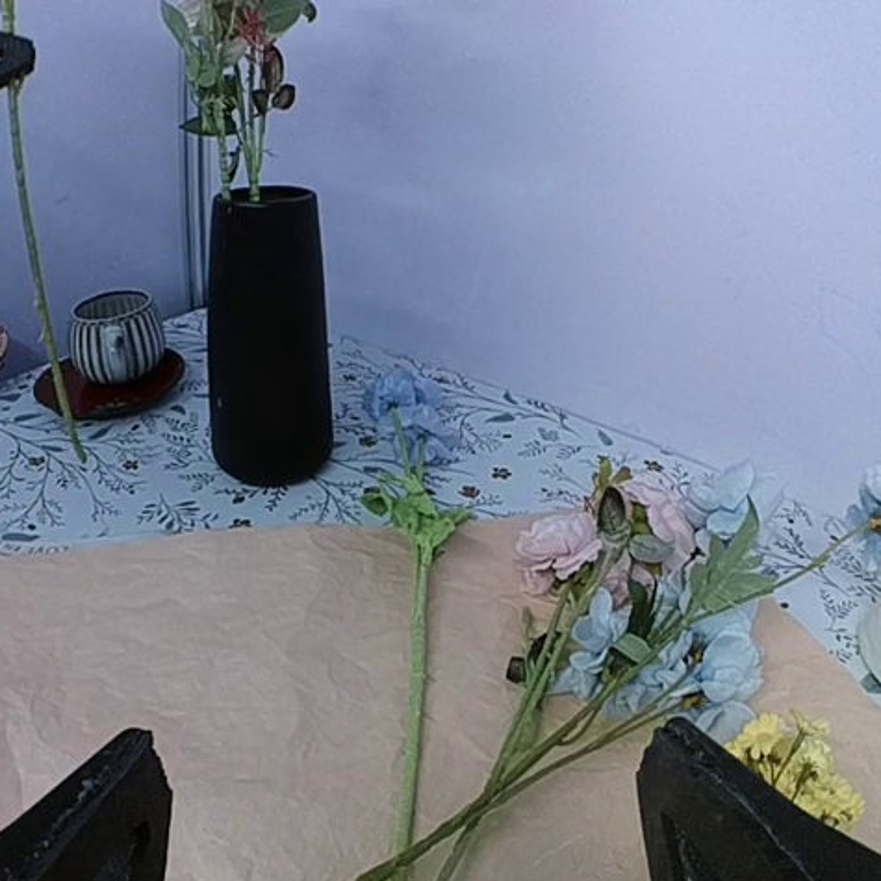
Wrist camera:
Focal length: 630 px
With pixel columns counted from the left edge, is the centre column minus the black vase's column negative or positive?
positive
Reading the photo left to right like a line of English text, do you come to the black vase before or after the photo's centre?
before
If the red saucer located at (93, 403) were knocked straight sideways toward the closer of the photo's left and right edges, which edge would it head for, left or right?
left
